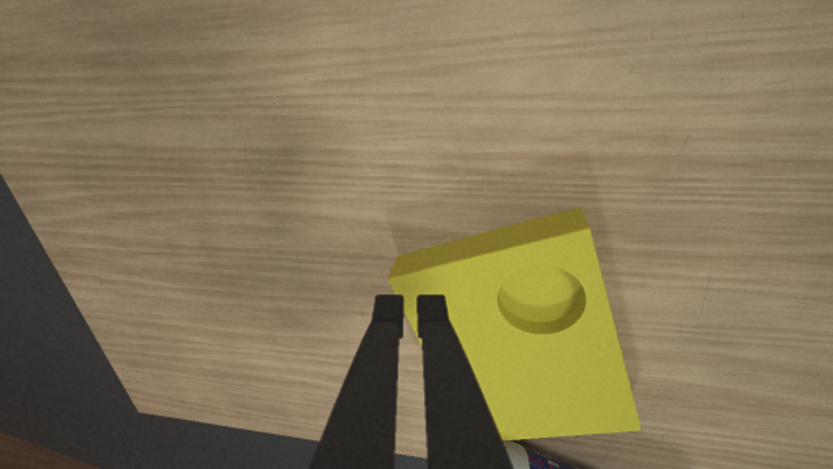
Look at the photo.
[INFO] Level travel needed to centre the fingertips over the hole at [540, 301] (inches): 2.5
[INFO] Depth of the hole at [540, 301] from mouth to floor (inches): 0.4
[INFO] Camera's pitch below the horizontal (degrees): 60
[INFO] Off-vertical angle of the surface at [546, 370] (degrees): 90
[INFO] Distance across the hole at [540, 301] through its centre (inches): 1.7
